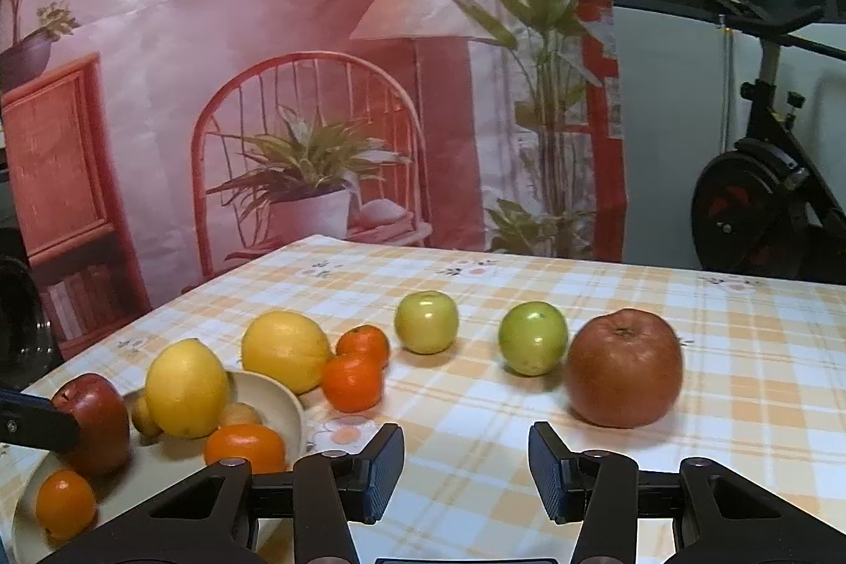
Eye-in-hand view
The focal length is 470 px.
The vector from the red apple at (88, 395) to the green apple at (534, 328) has a length of eleven inches.
Along the camera's viewing axis, the red apple at (88, 395) is eight inches out.
